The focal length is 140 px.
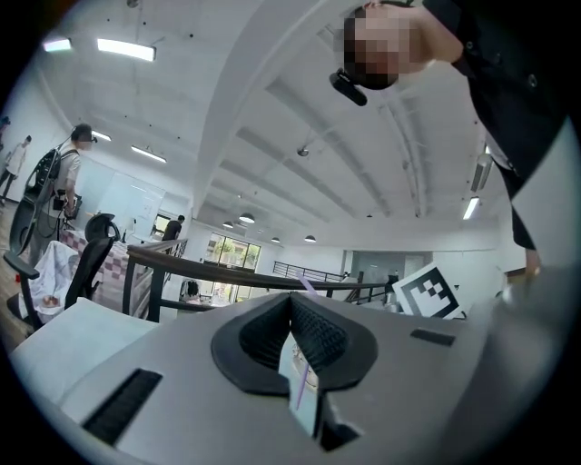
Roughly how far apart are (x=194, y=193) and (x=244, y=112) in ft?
7.366

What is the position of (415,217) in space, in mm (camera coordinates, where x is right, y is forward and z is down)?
(5016, 4310, -467)

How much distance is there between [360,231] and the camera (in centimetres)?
569.6

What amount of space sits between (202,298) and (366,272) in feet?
28.326

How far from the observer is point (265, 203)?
6.158 m

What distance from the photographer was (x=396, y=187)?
10.818 feet

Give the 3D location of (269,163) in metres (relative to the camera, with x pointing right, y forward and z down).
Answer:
(-0.580, 3.687, -1.907)

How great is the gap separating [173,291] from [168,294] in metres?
0.364

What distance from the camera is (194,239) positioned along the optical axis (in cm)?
621.9

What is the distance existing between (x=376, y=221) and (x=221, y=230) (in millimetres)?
7615

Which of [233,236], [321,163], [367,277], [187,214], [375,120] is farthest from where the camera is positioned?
[233,236]

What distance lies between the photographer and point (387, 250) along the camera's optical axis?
479.6 cm

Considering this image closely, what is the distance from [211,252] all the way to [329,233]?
20.154ft

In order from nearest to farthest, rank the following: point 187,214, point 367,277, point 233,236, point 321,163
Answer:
point 321,163, point 187,214, point 367,277, point 233,236

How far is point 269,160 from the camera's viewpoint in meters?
3.566

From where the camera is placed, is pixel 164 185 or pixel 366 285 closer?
pixel 366 285

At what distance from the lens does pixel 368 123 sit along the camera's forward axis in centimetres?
190.3

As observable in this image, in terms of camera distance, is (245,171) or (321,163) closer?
(321,163)

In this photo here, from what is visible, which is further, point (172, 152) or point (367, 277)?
point (367, 277)

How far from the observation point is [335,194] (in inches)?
184.88

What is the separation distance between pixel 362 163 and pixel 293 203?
10.213 feet

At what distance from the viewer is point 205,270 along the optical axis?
0.646 m

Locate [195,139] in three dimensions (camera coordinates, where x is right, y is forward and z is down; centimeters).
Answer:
(-259.8, 295.3, -249.7)
